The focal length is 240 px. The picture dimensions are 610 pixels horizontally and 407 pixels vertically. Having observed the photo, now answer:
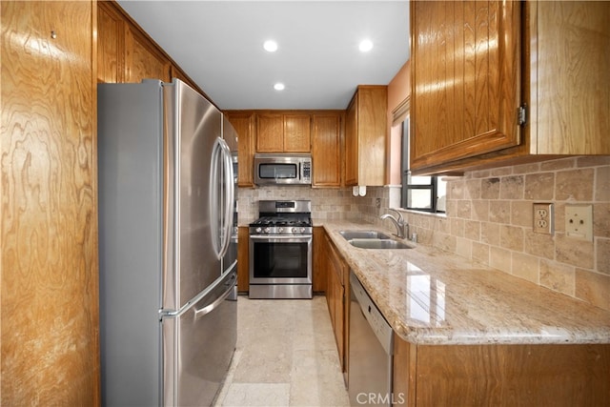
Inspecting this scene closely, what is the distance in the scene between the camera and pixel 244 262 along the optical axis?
3061mm

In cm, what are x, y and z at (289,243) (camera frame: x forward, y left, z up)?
(294, 19, -48)

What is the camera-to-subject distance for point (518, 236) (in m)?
0.99

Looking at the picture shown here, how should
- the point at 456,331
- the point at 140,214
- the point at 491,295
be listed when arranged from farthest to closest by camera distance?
the point at 140,214, the point at 491,295, the point at 456,331

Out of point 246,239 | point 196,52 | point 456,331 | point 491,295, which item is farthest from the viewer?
point 246,239

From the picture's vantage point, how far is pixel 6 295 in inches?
27.3

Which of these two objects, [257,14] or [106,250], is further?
[257,14]

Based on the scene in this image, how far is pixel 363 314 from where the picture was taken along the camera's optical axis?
3.41 ft

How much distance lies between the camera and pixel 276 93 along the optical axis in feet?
8.95

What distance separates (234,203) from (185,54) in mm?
1298

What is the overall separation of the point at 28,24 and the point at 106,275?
37.6 inches

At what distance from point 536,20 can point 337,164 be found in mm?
2681

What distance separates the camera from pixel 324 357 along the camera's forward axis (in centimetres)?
190

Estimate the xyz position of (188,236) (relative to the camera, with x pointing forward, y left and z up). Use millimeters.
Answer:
(1172, 560, -160)

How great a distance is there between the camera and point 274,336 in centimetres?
219

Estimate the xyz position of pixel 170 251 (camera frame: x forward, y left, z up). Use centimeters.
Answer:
(110, 61, -21)

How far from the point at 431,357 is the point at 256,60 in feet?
7.35

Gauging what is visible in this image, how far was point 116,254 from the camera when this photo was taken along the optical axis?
1.11 m

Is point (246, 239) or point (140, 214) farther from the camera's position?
point (246, 239)

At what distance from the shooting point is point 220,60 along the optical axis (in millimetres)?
2047

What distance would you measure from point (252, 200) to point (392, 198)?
6.61 feet

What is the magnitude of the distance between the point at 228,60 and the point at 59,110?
1.50 m

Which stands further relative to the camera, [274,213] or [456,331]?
[274,213]
